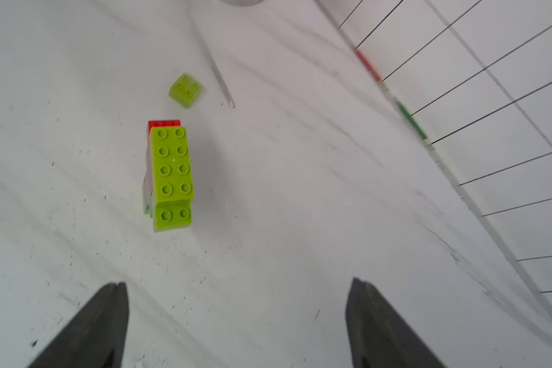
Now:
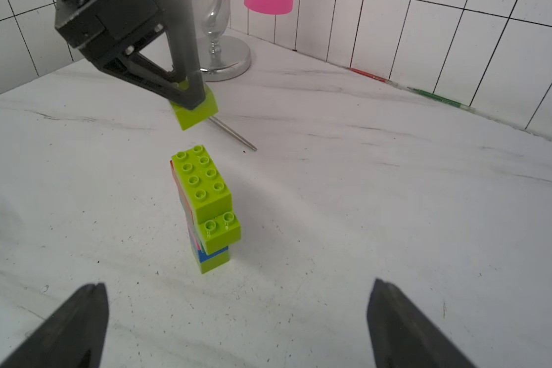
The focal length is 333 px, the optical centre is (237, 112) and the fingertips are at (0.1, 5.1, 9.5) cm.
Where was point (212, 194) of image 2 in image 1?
[177, 192]
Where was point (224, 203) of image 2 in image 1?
[184, 205]
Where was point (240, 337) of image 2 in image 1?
[158, 280]
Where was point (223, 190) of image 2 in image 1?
[187, 192]
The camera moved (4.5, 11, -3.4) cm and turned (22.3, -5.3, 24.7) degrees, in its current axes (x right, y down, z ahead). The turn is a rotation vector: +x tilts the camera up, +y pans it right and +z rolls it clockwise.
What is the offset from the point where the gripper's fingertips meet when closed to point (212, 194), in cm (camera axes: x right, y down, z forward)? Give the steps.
Same point in image 1: (177, 192)
Lens distortion: small
With the camera's turn undone = (177, 192) rotated by (-22.3, 5.3, -24.7) degrees = (277, 363)
Shift in y = 363 - 194 = 169 px
Pixels from centre = 363 - 112 = 251 px
Depth = (focal length * move down - pixels from centre * move ahead) / shift = (333 * 11 - 251 * (-3.4)) / 169 = (3663 - (-853.4)) / 169 = 4516.4 / 169 = 26.7 cm
Right of the camera ≈ -2.0 cm
Down from the camera ≈ 6.1 cm
From the fingertips = (right, down, depth) - fingertips = (-2.0, 6.1, 26.7) - (0.1, 5.1, 9.5) = (-2.1, 1.0, 17.2) cm
Would the fingertips close on that exact spot? no
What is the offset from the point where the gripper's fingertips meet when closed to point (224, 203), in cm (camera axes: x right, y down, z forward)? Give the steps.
Same point in image 1: (184, 205)
Lens distortion: small
With the camera's turn undone = (184, 205) rotated by (-22.3, 5.3, -24.7) degrees = (291, 377)
Shift in y = 377 - 203 = 174 px
Pixels from centre = 377 - 112 = 265 px
Depth = (focal length * move down - pixels from centre * move ahead) / shift = (333 * 11 - 265 * (-3.4)) / 174 = (3663 - (-901)) / 174 = 4564 / 174 = 26.2 cm
Right of the camera ≈ -1.0 cm
Down from the camera ≈ 6.7 cm
From the fingertips = (right, down, depth) - fingertips = (-1.0, 6.7, 26.2) - (0.1, 5.1, 9.5) = (-1.1, 1.6, 16.7) cm
Would the fingertips close on that exact spot? no
